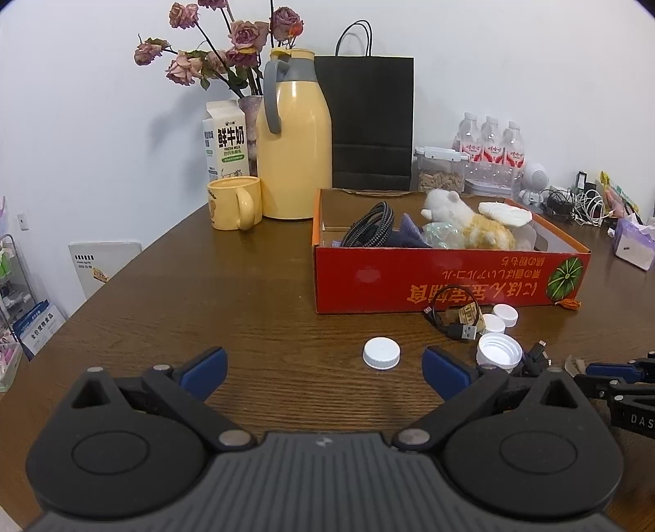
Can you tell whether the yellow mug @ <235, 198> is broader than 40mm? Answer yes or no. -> Yes.
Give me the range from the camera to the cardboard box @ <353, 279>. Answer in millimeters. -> 272mm.
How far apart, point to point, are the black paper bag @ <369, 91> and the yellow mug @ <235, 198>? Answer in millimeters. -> 357mm.
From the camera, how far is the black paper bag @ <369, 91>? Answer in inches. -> 21.7in.
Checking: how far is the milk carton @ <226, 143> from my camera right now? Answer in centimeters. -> 55.7cm.
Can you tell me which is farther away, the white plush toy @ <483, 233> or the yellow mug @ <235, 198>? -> The yellow mug.
